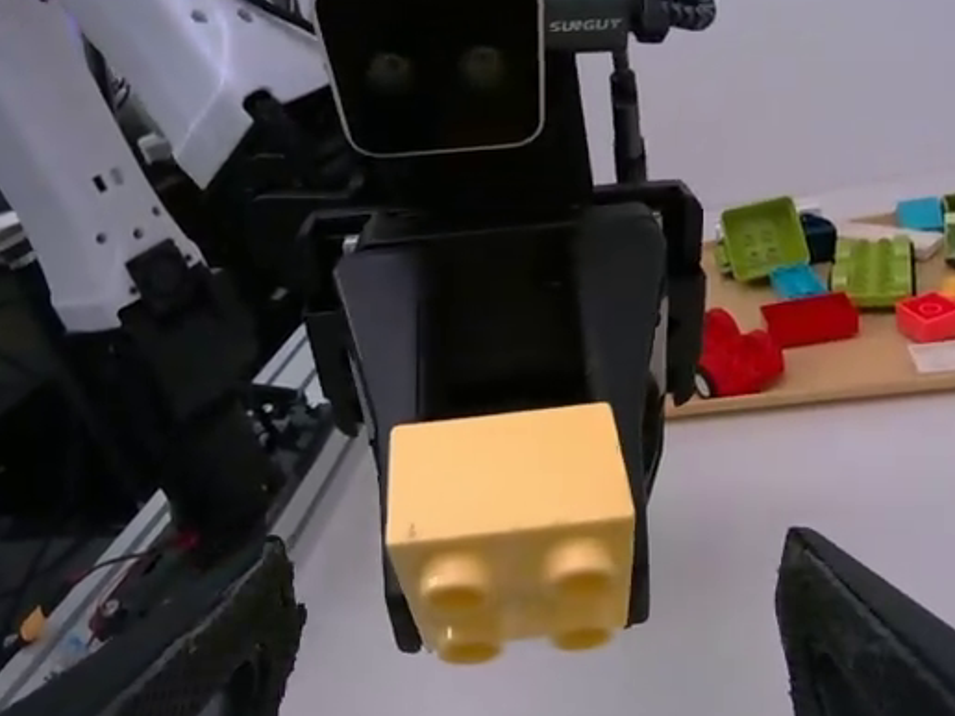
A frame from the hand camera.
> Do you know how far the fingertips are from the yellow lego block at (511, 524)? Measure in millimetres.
It's 8 millimetres.
